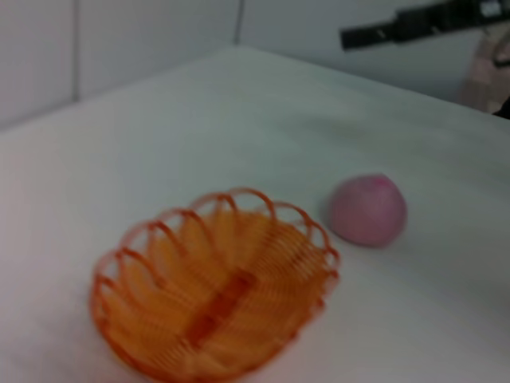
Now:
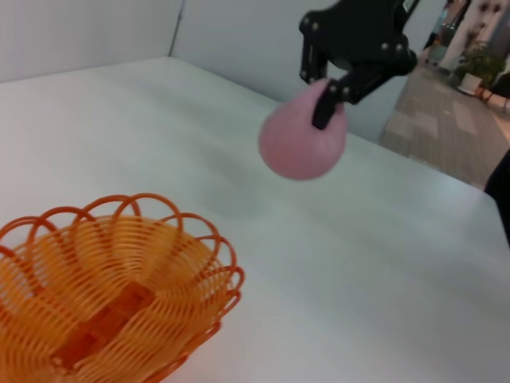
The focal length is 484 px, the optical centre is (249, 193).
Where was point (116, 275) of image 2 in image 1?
[221, 263]
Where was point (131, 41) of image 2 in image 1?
[202, 37]
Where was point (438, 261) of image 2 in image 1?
out of view
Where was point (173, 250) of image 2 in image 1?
[269, 238]
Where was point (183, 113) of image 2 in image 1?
[259, 101]
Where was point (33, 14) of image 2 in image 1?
[114, 29]
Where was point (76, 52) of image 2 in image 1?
[154, 56]
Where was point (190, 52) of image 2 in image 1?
[257, 37]
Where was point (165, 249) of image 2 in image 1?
[261, 236]
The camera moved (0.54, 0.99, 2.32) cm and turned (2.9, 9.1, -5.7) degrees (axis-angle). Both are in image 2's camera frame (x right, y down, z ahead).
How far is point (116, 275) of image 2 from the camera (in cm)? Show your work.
Same point in image 1: (221, 263)
Lens distortion: small
With the camera's turn undone = (221, 263) rotated by (-2.9, -9.1, 5.7) degrees = (134, 283)
Shift in x = 134 − 116 = 18 px
Pixels from centre = 134 − 249 = -115 px
Depth = (focal length × move right − pixels from centre × move ahead) ÷ shift = (484 × 0.54 − (-115) × 2.32) ÷ 18 = (261.36 − (-266.8)) ÷ 18 = 528.16 ÷ 18 = 29.3 cm
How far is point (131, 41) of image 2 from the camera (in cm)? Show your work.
Same point in image 1: (202, 37)
Lens distortion: small
With the camera's turn undone = (202, 37) rotated by (-2.9, -9.1, 5.7) degrees = (139, 52)
Shift in y = 52 − 41 = 11 px
Pixels from centre = 52 − 193 = -141 px
Depth = (focal length × move down − pixels from centre × move ahead) ÷ shift = (484 × 0.99 − (-141) × 2.32) ÷ 11 = (479.16 − (-327.12)) ÷ 11 = 806.28 ÷ 11 = 73.3 cm
